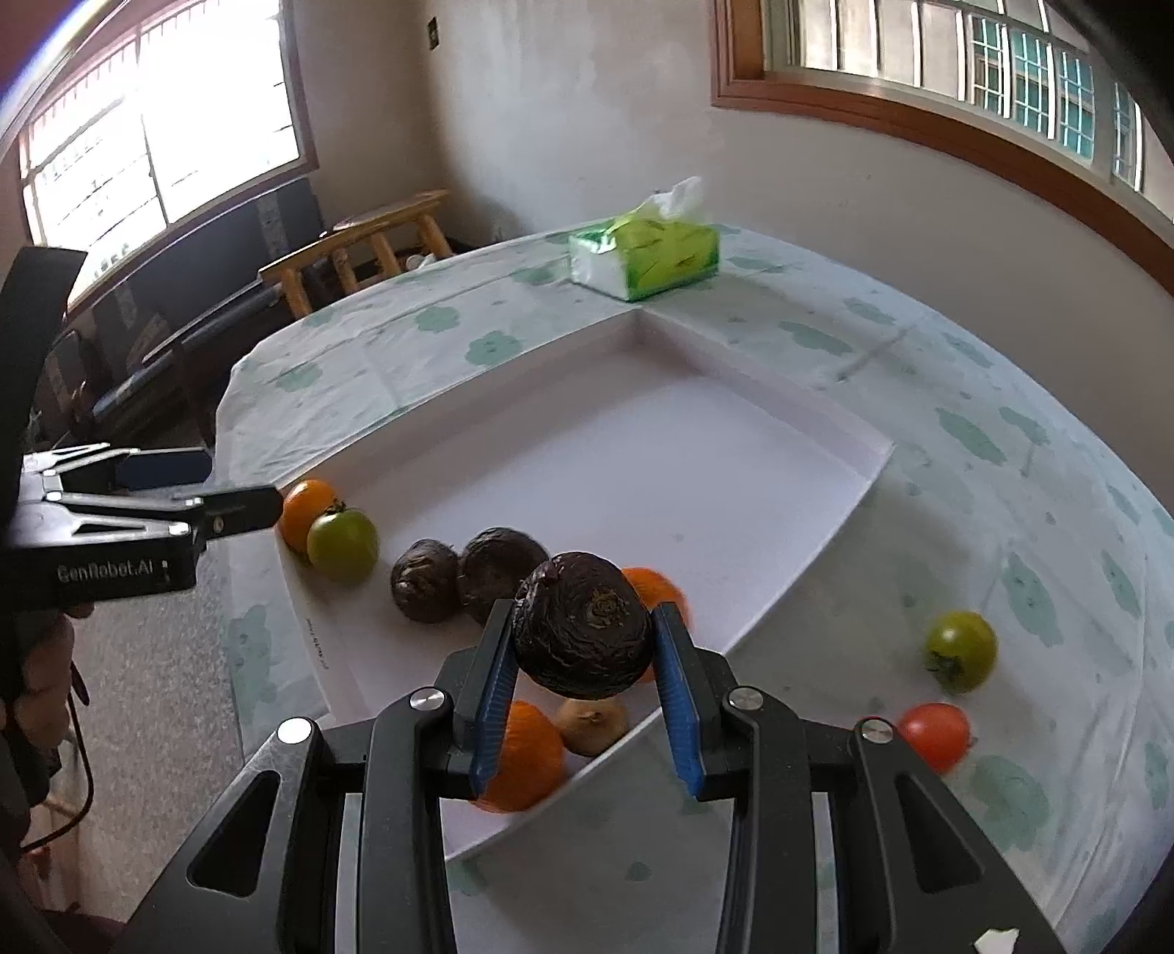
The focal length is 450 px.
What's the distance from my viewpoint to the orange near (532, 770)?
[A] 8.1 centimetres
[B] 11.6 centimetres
[B]
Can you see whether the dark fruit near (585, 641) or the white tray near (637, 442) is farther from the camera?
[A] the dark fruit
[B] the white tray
[B]
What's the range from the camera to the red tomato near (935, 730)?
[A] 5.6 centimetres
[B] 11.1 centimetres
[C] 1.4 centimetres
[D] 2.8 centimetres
[B]
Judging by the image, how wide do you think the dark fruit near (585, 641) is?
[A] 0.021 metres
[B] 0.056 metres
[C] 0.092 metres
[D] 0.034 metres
[D]
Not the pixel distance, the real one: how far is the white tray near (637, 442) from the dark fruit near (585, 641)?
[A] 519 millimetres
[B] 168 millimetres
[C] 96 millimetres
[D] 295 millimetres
[B]
